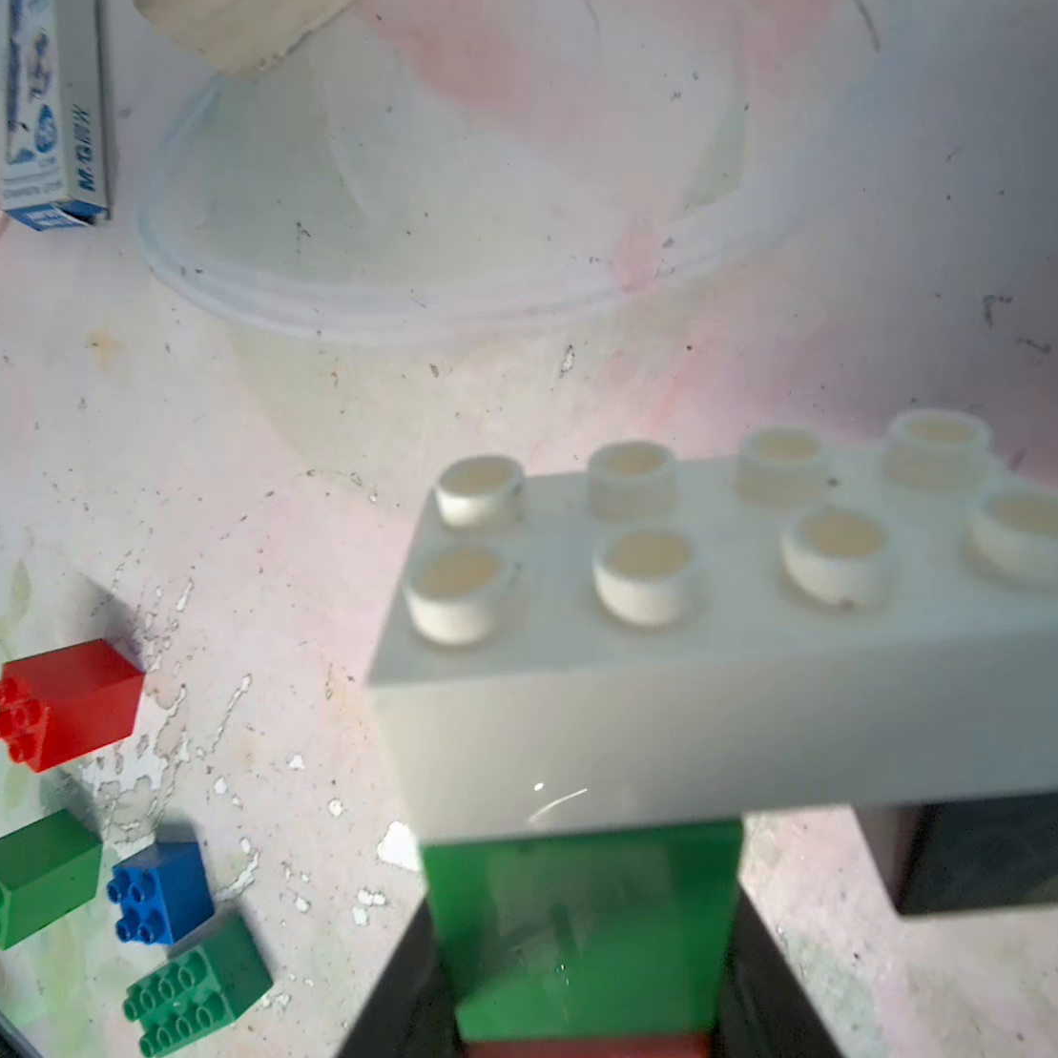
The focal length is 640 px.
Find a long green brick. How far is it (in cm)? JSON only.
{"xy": [195, 995], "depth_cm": 27.1}
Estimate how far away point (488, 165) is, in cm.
20.2
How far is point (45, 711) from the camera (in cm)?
26.3
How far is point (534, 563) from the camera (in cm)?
6.2
